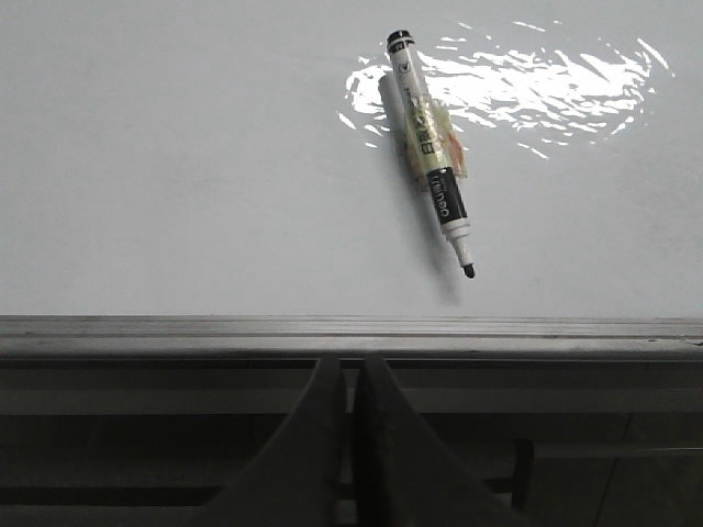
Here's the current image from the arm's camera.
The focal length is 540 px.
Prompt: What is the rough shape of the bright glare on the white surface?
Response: It is a roughly oval patch made up of many short, wavy streaks.

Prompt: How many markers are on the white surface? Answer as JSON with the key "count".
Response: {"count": 1}

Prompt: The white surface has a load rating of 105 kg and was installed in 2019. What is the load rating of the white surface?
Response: The white surface has a load rating of 105 kg.

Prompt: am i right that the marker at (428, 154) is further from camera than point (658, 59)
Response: no

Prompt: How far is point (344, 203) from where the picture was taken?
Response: 0.296 m

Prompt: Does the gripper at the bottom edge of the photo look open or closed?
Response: It looks closed or nearly closed, with only a narrow gap between the two dark shapes.

